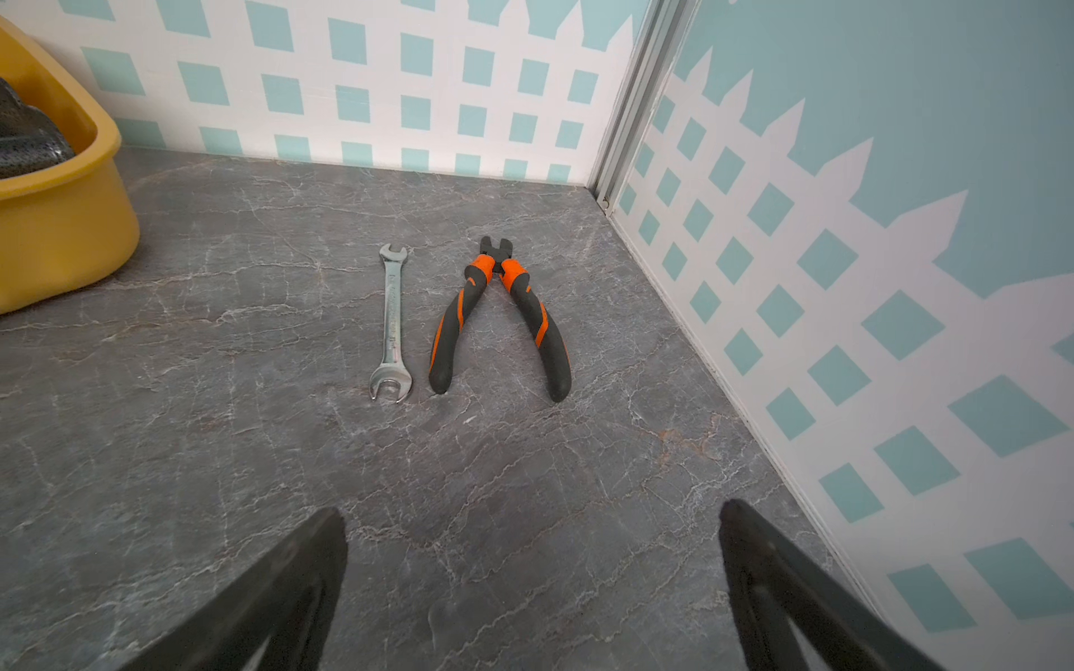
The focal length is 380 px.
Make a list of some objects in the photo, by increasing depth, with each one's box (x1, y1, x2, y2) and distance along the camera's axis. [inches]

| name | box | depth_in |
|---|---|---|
| silver metal wrench | [370, 244, 412, 403] | 9.1 |
| orange and black pliers | [429, 236, 571, 402] | 11.9 |

